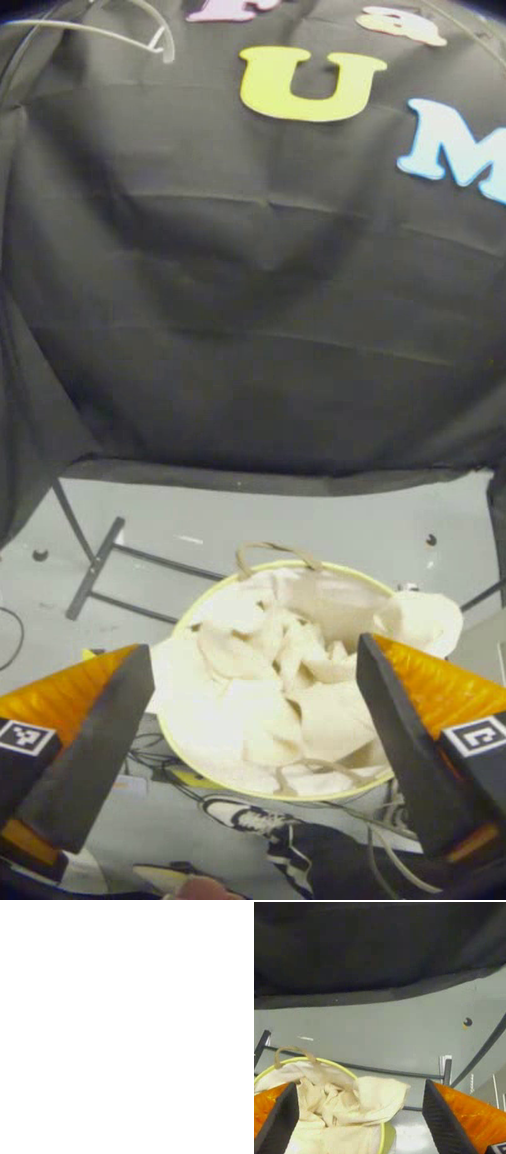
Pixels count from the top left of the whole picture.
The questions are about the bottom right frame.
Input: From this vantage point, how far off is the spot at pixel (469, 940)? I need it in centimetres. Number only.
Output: 106.6
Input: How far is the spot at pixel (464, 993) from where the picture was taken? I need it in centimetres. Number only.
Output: 131.5
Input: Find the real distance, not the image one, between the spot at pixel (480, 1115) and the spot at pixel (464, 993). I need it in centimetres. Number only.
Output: 129.6
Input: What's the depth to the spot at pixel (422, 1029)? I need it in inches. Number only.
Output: 48.5
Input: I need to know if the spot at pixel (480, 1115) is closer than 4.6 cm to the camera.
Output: no
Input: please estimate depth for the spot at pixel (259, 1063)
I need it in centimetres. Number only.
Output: 112.6
